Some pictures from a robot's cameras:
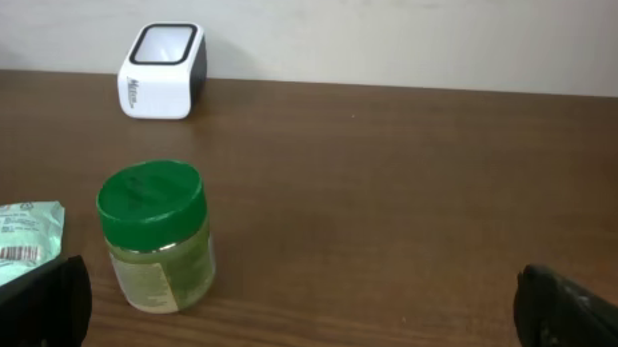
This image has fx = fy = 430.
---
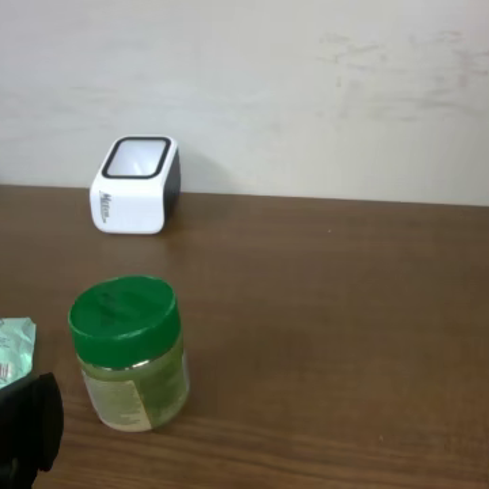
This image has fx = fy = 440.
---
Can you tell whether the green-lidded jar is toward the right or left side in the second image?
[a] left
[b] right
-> a
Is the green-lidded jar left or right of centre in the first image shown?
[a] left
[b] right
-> a
